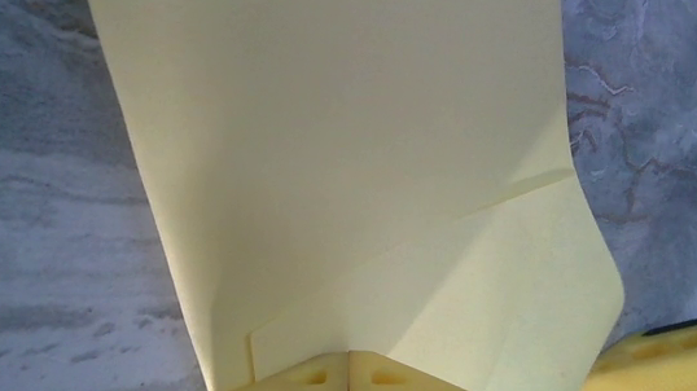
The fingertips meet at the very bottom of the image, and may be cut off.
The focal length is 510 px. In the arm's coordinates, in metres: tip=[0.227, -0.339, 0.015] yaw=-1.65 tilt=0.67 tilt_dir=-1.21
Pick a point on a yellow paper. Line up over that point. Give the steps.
Yellow paper: pixel (332, 49)
Where the gripper would land: (341, 379)
Error right in the picture ~ -0.003 m
Error up in the picture ~ 0.059 m
Picture right, in the arm's axes = (cos(yaw), sin(yaw)) = (cos(-1.65), sin(-1.65)) = (-0.079, -0.997)
Picture up, in the arm's axes = (-sin(yaw), cos(yaw)) = (0.997, -0.079)
Move = error right * picture right + error up * picture up = -0.003 * (-0.079, -0.997) + 0.059 * (0.997, -0.079) = (0.059, -0.002) m
Target = tip + move = (0.227, -0.339) + (0.059, -0.002) = (0.286, -0.341) m
Length of the move = sqrt(0.059**2 + (-0.002)**2) = 0.059 m
Lined up to begin with (within 0.02 m)? 0.059 >= 0.02, so no
